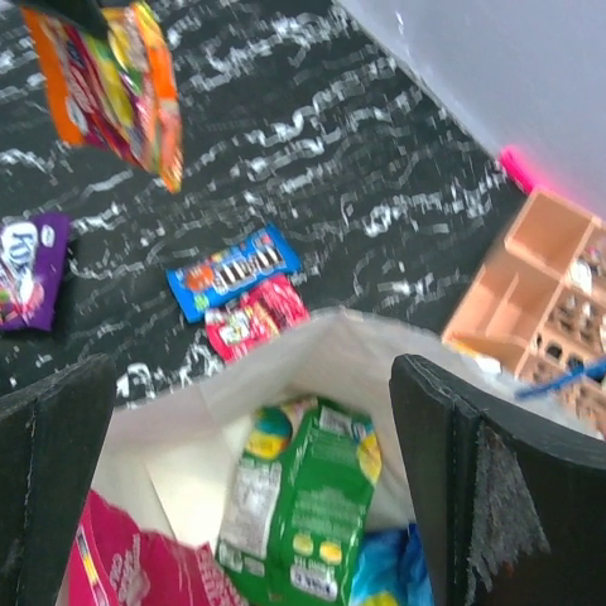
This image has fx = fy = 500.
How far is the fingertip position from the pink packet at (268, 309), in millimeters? I'd put it at 368 millimeters.
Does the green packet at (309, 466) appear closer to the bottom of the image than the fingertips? Yes.
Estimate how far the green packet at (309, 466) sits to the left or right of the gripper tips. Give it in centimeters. I'd say 3.3 centimeters right.
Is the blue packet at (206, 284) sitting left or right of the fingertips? For the blue packet at (206, 284), it's left.
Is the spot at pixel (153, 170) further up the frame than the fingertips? Yes.
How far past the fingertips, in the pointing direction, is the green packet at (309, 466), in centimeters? Around 7.7 centimeters forward.
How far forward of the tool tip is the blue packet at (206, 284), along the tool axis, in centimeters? 26.6 centimeters more.
